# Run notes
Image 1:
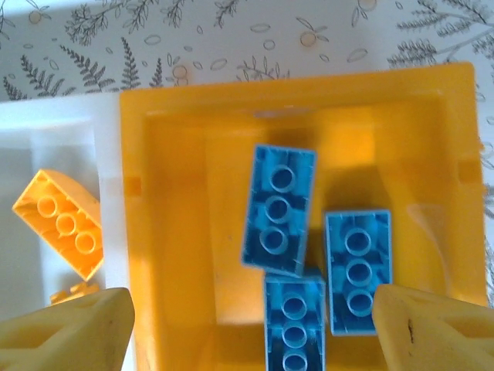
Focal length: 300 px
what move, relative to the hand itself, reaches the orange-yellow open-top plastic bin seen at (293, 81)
1.4 cm to the right; 6.1 cm up; 3.6 cm forward

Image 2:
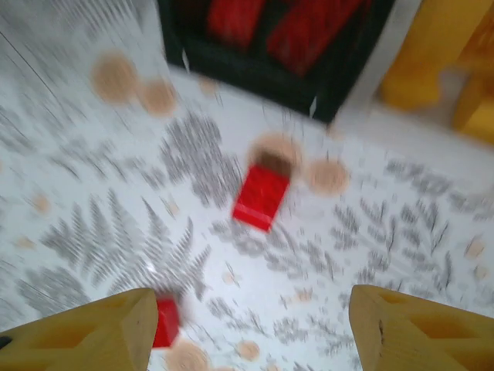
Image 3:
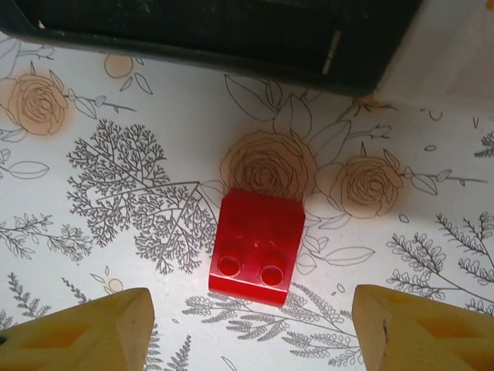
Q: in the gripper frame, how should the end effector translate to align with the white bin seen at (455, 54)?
4.8 cm to the right; 7.0 cm up

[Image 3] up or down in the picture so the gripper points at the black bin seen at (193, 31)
up

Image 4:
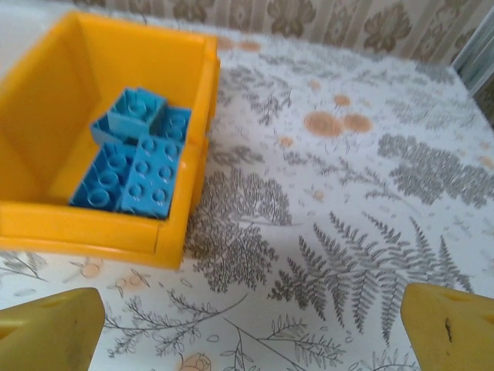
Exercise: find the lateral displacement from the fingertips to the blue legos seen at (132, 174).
7.9 cm to the left

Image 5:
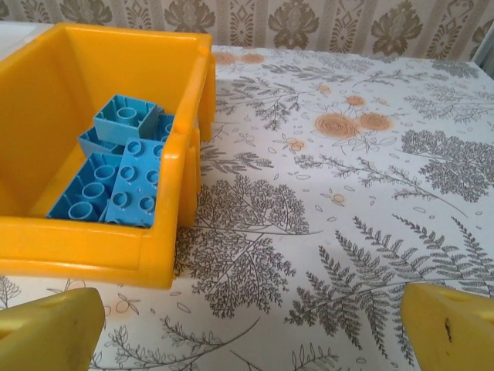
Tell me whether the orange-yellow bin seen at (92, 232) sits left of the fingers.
yes

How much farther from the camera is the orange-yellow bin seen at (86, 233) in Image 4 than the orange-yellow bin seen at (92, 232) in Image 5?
2.9 cm

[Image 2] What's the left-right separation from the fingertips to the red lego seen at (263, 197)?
1.0 cm to the right

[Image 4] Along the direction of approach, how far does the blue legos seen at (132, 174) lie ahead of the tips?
11.8 cm

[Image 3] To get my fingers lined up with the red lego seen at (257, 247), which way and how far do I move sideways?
0.2 cm to the right

